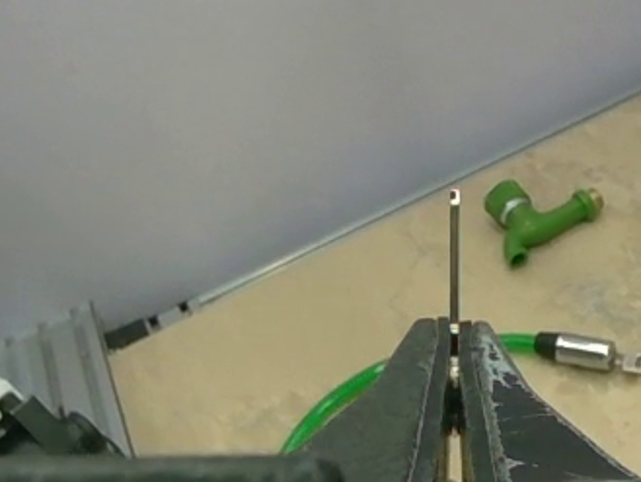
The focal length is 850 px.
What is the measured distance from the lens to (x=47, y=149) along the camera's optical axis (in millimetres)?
754

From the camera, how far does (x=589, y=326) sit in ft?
2.07

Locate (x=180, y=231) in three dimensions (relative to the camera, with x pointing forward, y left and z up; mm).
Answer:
(832, 128, 10)

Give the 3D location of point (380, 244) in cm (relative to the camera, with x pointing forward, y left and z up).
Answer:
(79.1, -5.8, -0.3)

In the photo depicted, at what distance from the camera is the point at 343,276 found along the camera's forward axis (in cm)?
77.2

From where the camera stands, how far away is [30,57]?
712 millimetres

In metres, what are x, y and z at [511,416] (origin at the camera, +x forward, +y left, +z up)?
(0.094, -0.022, -0.020)

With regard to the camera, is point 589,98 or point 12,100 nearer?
point 12,100

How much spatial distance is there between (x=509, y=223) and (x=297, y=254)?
23.2cm

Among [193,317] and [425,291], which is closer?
[425,291]

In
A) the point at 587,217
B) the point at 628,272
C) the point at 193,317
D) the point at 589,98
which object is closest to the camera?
the point at 628,272

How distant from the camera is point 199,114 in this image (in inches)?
30.72

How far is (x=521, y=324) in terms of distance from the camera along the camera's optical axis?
65.6cm

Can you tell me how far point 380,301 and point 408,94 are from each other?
23.1cm

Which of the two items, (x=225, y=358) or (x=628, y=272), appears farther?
(x=225, y=358)

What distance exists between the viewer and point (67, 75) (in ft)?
2.39

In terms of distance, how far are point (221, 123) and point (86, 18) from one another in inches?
5.73

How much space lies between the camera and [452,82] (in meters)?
0.85

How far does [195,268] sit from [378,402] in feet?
2.51

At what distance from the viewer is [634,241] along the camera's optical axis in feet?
2.26

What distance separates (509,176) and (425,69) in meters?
0.14

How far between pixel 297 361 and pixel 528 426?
2.022 feet

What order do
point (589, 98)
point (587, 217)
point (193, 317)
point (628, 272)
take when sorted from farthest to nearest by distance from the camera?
point (589, 98) → point (193, 317) → point (587, 217) → point (628, 272)
